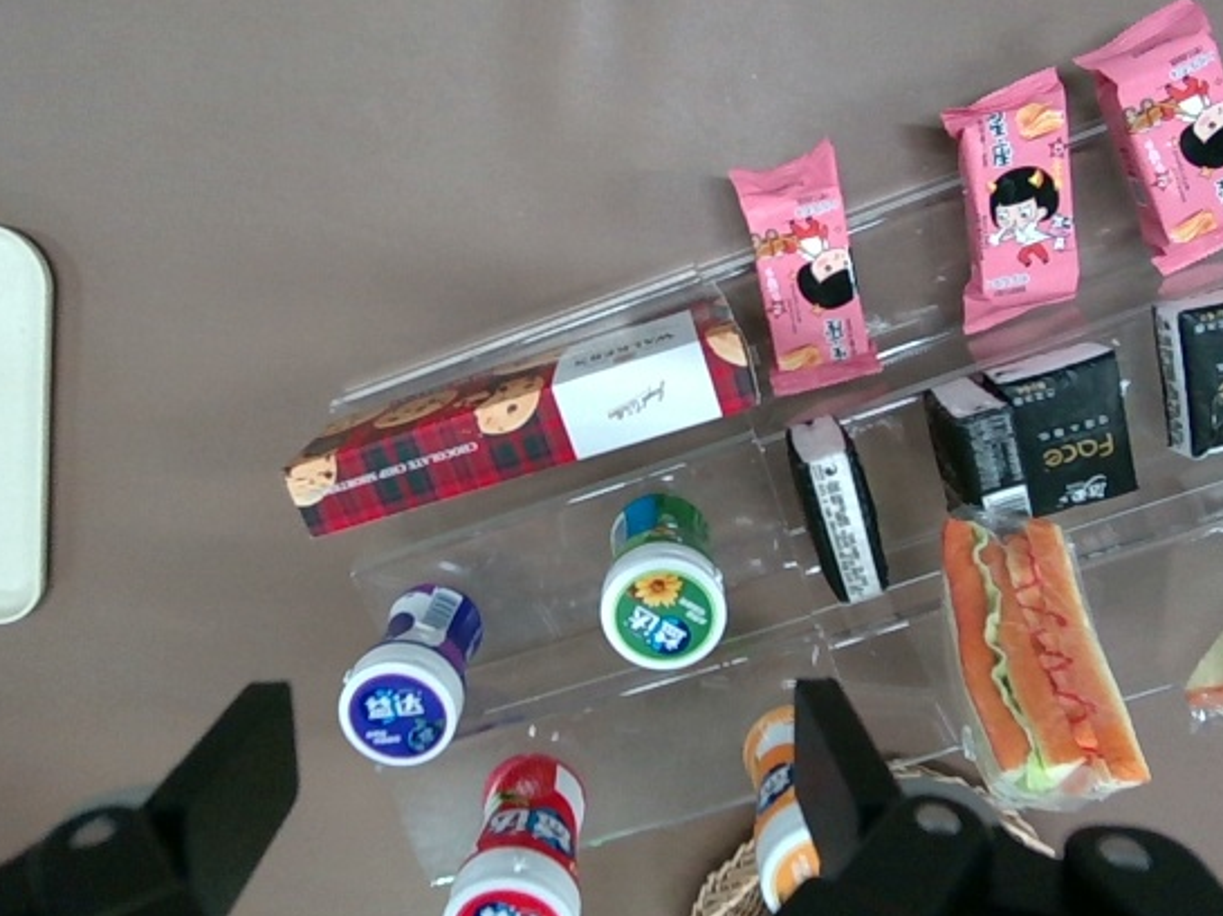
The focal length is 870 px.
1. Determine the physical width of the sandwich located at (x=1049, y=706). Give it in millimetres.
Best guess: 50 millimetres.
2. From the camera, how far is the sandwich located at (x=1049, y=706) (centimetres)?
Looks like 30.3 centimetres.
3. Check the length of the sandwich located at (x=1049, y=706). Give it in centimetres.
Estimated 11.0 centimetres.
